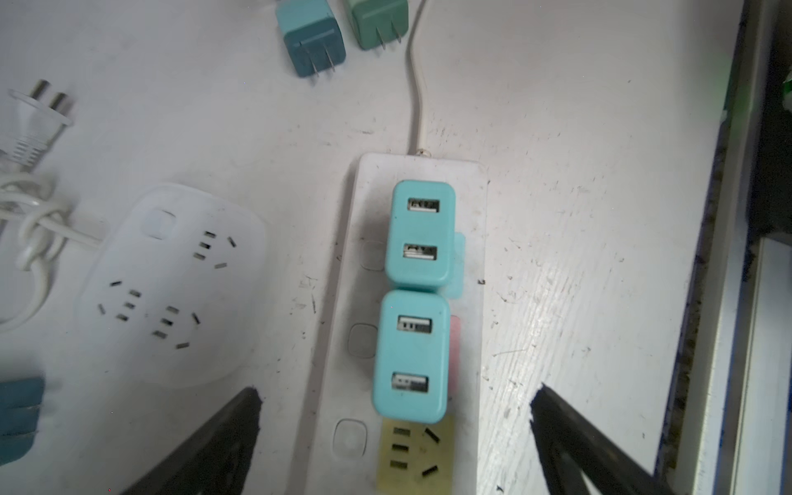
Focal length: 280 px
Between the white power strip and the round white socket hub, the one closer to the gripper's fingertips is the white power strip.
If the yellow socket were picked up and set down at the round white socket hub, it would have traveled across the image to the left.
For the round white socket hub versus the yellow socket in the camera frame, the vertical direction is up.
